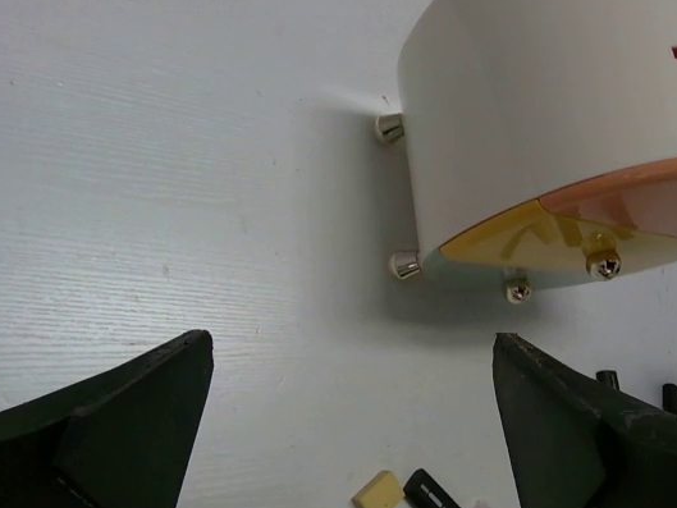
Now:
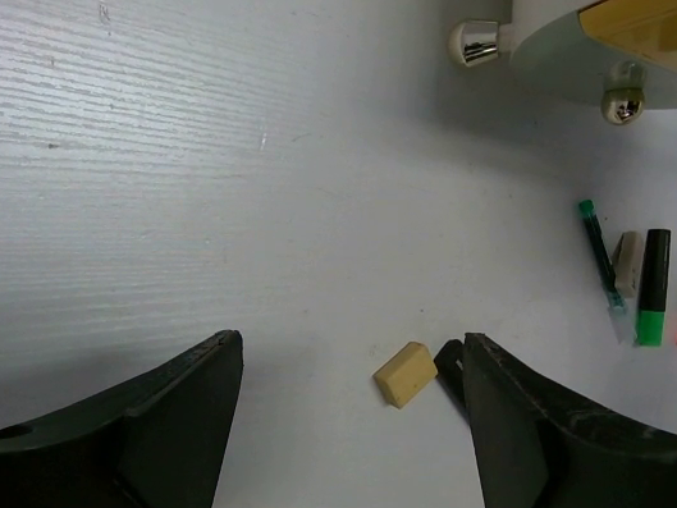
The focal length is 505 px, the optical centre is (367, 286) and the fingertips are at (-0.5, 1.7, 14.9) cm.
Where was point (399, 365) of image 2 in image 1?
[371, 487]
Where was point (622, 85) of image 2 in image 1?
[512, 277]
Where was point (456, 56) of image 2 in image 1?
[394, 274]
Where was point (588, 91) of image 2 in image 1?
[487, 282]
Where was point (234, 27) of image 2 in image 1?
[240, 266]
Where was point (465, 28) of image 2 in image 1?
[395, 257]
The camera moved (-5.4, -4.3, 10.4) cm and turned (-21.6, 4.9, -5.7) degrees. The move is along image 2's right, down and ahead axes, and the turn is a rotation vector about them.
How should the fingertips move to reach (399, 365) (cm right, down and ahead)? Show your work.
In image 1: (371, 487)
Lens distortion: small
Without the rotation = (371, 487) rotated by (21.6, -4.9, 5.7) degrees = (319, 285)
Shift in x = 319 − 399 = -80 px
Pixels from centre = 319 − 367 = -48 px
Depth = (focal length × move right − pixels from centre × move ahead) ÷ shift = (505 × (-5.4) − (-48) × 10.4) ÷ (-80) = (-2727 − (-499.2)) ÷ (-80) = -2227.8 ÷ (-80) = 27.8 cm
Right of the camera = (x − centre x) × depth ÷ focal length = (399 − 367) × 27.8 ÷ 505 = 1.8 cm
Down from the camera = (y − centre y) × depth ÷ focal length = (365 − 286) × 27.8 ÷ 505 = 4.3 cm
Offset = (right, down, depth) − fingertips = (1.8, 4.3, 27.8) − (-0.5, 1.7, 14.9) = (2.3, 2.6, 12.9) cm
Between the fingers? no
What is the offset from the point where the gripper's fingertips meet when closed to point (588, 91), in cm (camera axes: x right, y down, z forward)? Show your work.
In image 1: (487, 282)
Lens distortion: small
Without the rotation = (487, 282) rotated by (21.6, -4.9, 5.7) degrees = (459, 94)
Shift in x = 459 − 588 = -129 px
Pixels from centre = 459 − 367 = 92 px
Depth = (focal length × move right − pixels from centre × move ahead) ÷ shift = (505 × (-5.4) − 92 × 10.4) ÷ (-129) = (-2727 − 956.8) ÷ (-129) = -3683.8 ÷ (-129) = 28.6 cm
Right of the camera ≈ 12.6 cm
Down from the camera ≈ -11.2 cm
Offset = (right, down, depth) − fingertips = (12.6, -11.2, 28.6) − (-0.5, 1.7, 14.9) = (13.1, -12.9, 13.7) cm
Between the fingers? no
